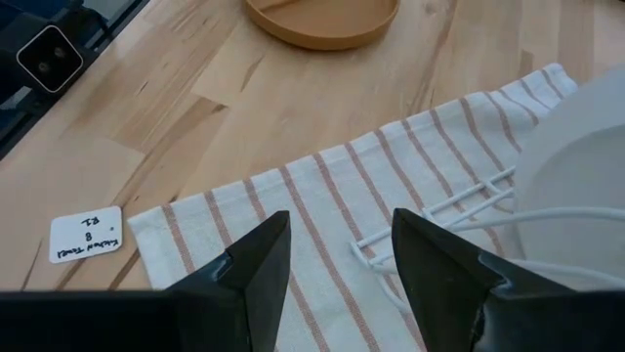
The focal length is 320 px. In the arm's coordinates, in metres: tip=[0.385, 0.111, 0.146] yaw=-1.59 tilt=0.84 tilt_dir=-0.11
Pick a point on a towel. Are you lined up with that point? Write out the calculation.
Towel: pixel (322, 196)
Going straight down, the gripper lands at: (311, 288)
Offset right in the picture ≈ 0.008 m
Offset up in the picture ≈ 0.073 m
Picture right, in the arm's axes = (cos(yaw), sin(yaw)) = (cos(-1.59), sin(-1.59)) = (-0.019, -1.000)
Picture up, in the arm's axes = (-sin(yaw), cos(yaw)) = (1.000, -0.019)
Move = offset right × picture right + offset up × picture up = 0.008 × (-0.019, -1.000) + 0.073 × (1.000, -0.019) = (0.073, -0.009) m
Target = tip + move = (0.385, 0.111) + (0.073, -0.009) = (0.458, 0.102) m
Length of the move = √(0.073² + (-0.009)²) = 0.074 m
Lined up (within 0.02 m)? 0.074 ≥ 0.02, so no
